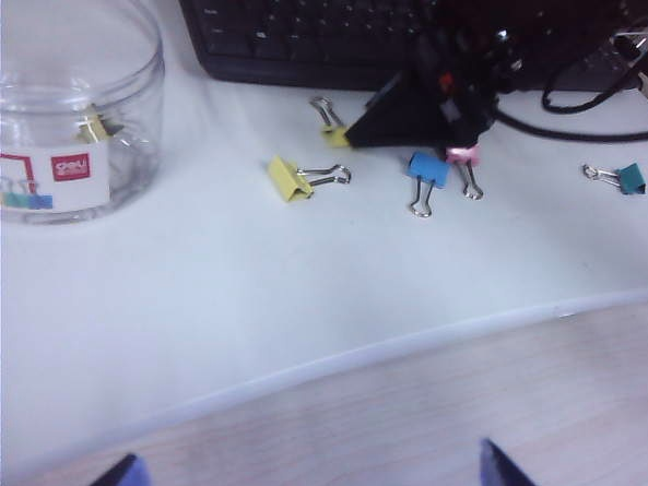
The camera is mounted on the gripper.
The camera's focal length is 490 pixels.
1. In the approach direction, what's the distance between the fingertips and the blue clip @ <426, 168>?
About 9.7 in.
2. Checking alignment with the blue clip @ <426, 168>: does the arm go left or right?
Right.
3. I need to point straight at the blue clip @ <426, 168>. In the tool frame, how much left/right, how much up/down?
2.0 in to the right, then 0.9 in down.
